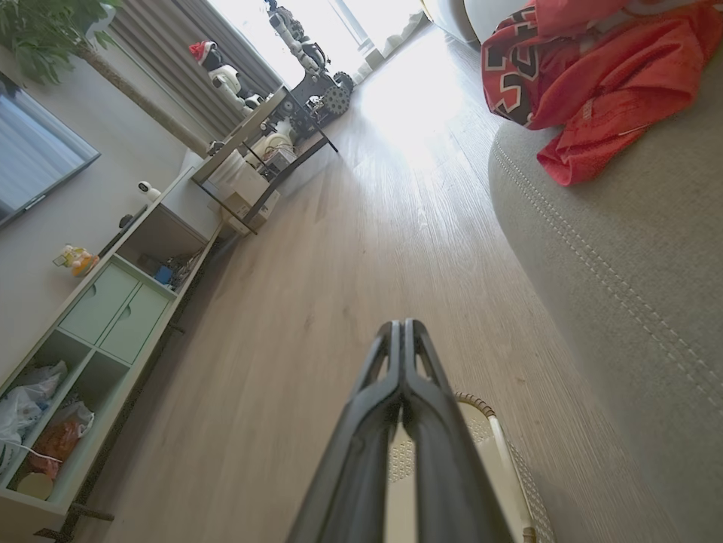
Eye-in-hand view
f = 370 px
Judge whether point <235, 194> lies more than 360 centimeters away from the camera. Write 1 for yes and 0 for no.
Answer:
0
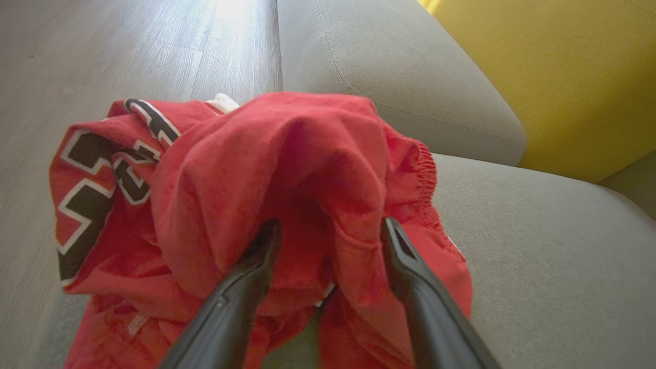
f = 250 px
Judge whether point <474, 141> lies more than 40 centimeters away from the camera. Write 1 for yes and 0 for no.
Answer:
1
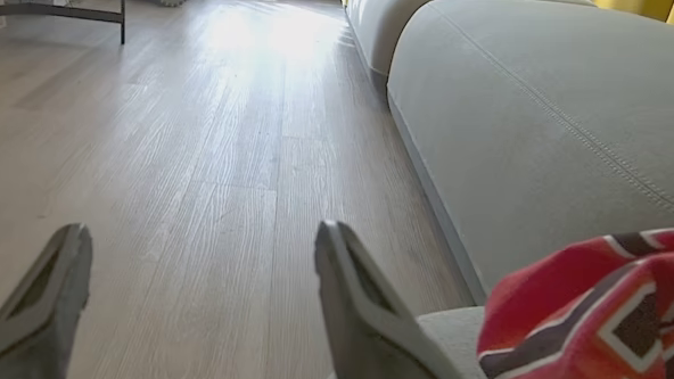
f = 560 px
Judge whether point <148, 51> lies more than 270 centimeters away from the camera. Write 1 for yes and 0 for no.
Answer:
0
